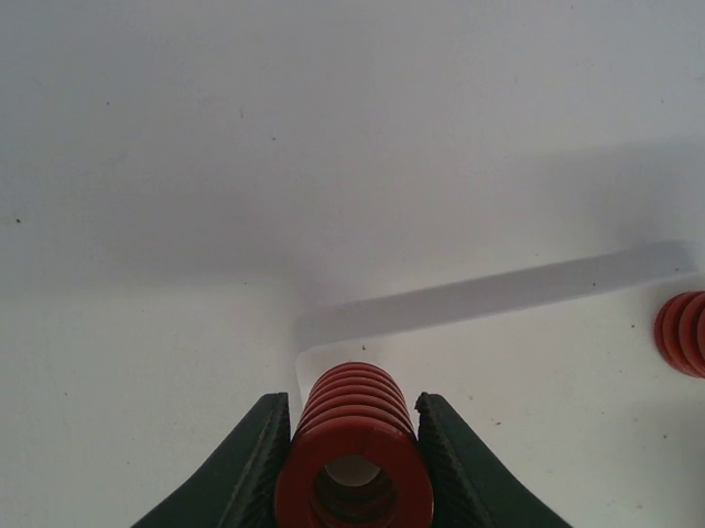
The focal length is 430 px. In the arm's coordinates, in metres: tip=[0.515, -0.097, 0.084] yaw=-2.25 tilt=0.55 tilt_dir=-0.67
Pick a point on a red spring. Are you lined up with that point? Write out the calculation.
Red spring: at (679, 327)
Where the gripper would land: (354, 423)
Error right in the picture ≈ 0.106 m
Error up in the picture ≈ 0.018 m
Picture right, in the arm's axes = (cos(yaw), sin(yaw)) = (cos(-2.25), sin(-2.25)) = (-0.628, -0.778)
Picture up, in the arm's axes = (-sin(yaw), cos(yaw)) = (0.778, -0.628)
Move = error right * picture right + error up * picture up = 0.106 * (-0.628, -0.778) + 0.018 * (0.778, -0.628) = (-0.053, -0.094) m
New position = tip + move = (0.515, -0.097) + (-0.053, -0.094) = (0.462, -0.191) m
Length of the move = sqrt((-0.053)^2 + (-0.094)^2) = 0.108 m
Lined up (within 0.02 m)? 0.108 >= 0.02, so no
